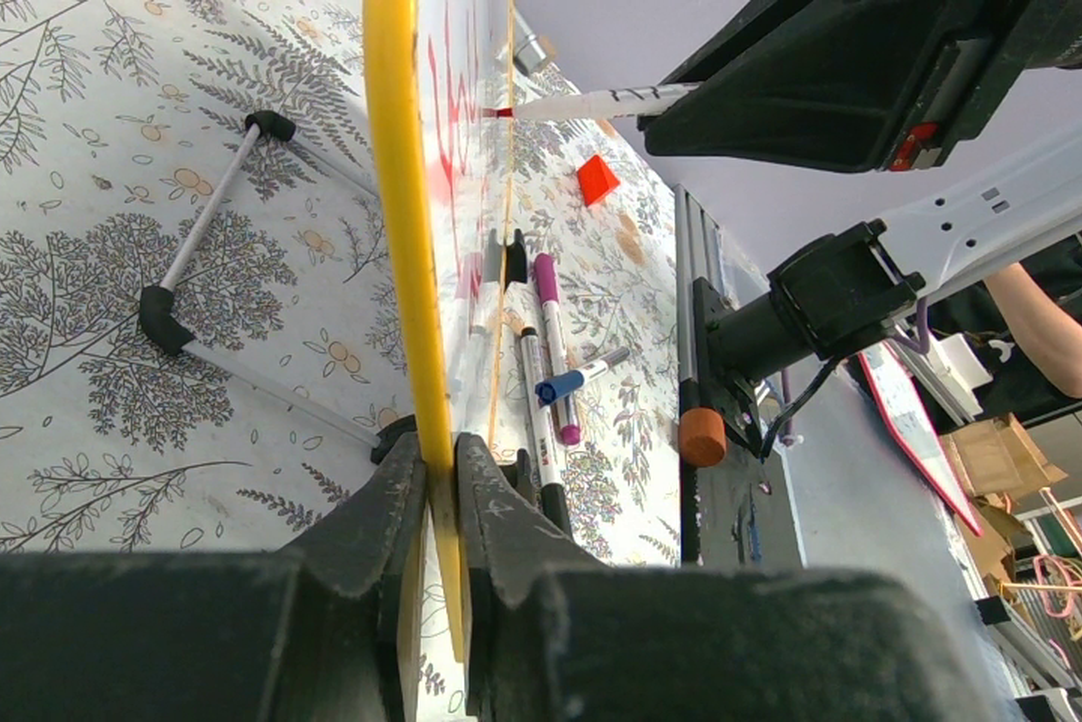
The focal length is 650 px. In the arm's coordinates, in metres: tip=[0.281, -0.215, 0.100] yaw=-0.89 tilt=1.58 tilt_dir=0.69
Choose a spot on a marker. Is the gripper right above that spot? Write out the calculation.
Marker: pixel (559, 387)
Going straight down, the gripper lands at: (264, 576)
Error right in the picture ≈ 0.133 m
Error up in the picture ≈ 0.133 m
Picture right, in the arm's axes = (cos(yaw), sin(yaw)) = (cos(-0.89), sin(-0.89)) = (0.629, -0.777)
Picture up, in the arm's axes = (-sin(yaw), cos(yaw)) = (0.777, 0.629)
Move = error right × picture right + error up × picture up = 0.133 × (0.629, -0.777) + 0.133 × (0.777, 0.629) = (0.187, -0.020) m
Target = tip + move = (0.281, -0.215) + (0.187, -0.020) = (0.468, -0.235) m
Distance to move = √(0.187² + (-0.020)²) = 0.188 m
Lined up (within 0.02 m)? 0.188 ≥ 0.02, so no
